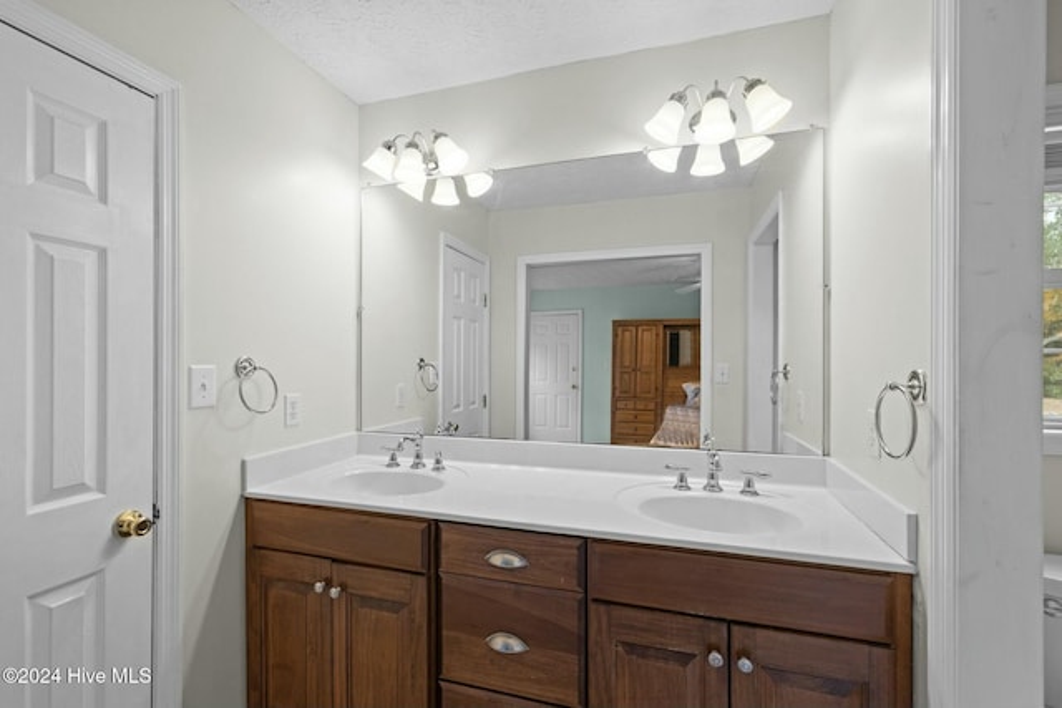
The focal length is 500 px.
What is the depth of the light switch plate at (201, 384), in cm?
145.1
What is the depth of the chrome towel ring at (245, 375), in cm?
159.0
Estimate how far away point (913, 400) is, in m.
1.023
